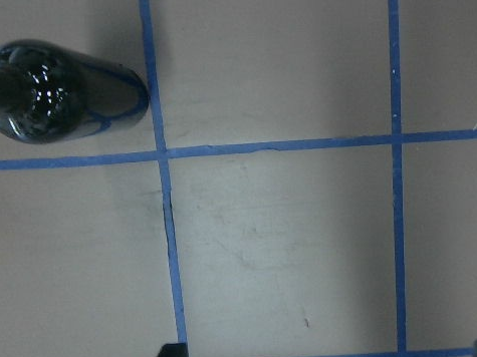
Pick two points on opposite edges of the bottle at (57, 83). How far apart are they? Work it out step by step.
Physical span ≈ 6.3 cm
Edges: (57, 46), (57, 139)
Apparent span = 139 − 46 = 93 px
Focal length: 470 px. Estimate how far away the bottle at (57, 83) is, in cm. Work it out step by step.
Depth = focal length × physical span / apparent span = 470 × 6.3 / 93 = 31.8 cm
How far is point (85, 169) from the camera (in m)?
0.477
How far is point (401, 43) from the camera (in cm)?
45.4
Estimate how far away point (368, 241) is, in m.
0.490
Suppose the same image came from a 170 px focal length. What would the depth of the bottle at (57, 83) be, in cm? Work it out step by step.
Depth = focal length × physical span / apparent span = 170 × 6.3 / 93 = 11.5 cm
